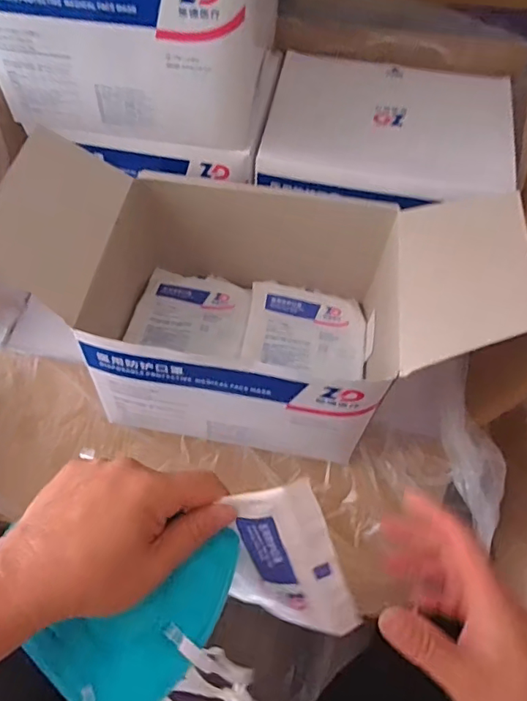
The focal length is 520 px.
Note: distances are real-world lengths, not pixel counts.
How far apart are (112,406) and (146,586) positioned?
0.276 m

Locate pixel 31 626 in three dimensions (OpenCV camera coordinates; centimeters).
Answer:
(-10.9, 12.9, 23.3)

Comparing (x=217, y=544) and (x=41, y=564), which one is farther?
(x=217, y=544)

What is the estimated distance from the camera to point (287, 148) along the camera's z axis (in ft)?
1.828

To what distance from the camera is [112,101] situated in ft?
1.663

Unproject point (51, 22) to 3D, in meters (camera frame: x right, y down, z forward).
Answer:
(-0.192, -0.296, 0.448)

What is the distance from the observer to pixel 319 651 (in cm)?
86.7

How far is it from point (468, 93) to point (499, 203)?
0.672ft

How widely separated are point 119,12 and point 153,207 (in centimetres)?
17.6

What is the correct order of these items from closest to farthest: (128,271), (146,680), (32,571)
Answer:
(32,571)
(146,680)
(128,271)

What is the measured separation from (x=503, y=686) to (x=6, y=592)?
245 mm

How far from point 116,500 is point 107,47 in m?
0.415

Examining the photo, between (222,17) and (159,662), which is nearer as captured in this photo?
(159,662)

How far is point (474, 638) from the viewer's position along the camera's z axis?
0.944 ft

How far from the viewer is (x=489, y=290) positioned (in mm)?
421

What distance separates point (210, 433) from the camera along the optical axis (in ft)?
1.714

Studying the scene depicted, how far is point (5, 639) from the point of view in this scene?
0.229 metres

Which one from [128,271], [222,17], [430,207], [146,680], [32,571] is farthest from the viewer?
[128,271]

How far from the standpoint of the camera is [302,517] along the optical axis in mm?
291

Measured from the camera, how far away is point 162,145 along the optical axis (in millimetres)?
552

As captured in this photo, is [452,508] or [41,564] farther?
[452,508]

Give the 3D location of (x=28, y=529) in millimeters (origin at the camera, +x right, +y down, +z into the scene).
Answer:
(-118, 90, 250)

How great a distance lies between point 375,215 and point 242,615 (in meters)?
0.701
